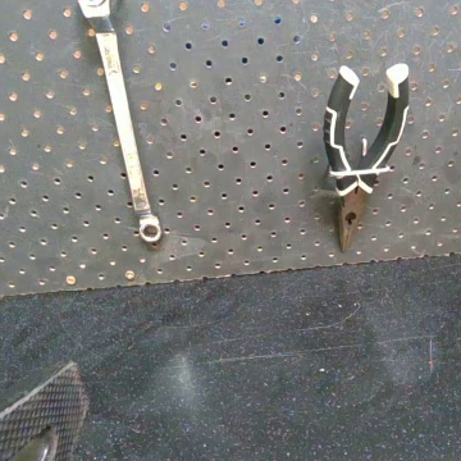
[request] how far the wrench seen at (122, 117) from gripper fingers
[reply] 26.5 centimeters.
